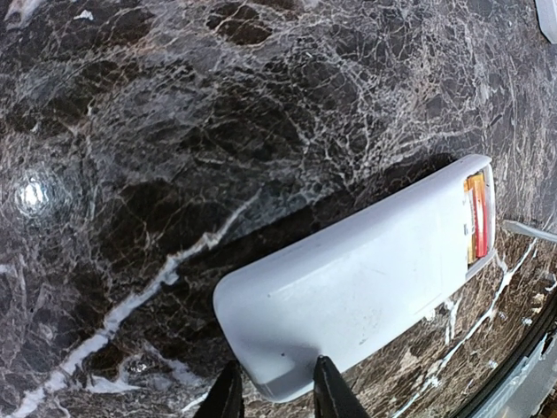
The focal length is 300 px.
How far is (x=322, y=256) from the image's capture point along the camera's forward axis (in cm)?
8.7

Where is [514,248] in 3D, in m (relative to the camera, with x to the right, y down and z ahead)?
(0.169, 0.028, 0.170)

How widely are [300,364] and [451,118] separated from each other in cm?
12.2

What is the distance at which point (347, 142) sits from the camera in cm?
10.2

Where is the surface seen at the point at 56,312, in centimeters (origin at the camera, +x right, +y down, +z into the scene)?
(-7.1, 3.3, 7.5)

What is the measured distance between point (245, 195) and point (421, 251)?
6.5 centimetres

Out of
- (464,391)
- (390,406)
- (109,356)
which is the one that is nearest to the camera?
(109,356)

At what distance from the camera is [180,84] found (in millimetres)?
79

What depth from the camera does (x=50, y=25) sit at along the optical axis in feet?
0.197

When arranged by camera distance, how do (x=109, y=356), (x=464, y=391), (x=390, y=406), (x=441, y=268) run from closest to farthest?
(x=109, y=356) → (x=441, y=268) → (x=390, y=406) → (x=464, y=391)

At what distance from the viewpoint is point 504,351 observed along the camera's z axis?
20.6 cm

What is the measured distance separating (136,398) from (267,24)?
0.455 feet

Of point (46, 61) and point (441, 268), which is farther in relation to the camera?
point (441, 268)

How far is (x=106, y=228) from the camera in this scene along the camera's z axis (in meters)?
0.078

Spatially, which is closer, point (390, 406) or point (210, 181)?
point (210, 181)

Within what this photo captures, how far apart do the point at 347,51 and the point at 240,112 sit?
46 millimetres

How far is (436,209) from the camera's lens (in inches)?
3.92

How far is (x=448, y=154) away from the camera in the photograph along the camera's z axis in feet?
0.407

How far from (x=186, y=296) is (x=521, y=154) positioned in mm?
211

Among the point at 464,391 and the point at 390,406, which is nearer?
the point at 390,406

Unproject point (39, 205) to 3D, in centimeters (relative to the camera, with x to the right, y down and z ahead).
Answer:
(-6.9, -0.1, 6.9)

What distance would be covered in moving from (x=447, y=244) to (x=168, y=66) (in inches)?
4.54

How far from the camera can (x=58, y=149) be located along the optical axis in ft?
0.226
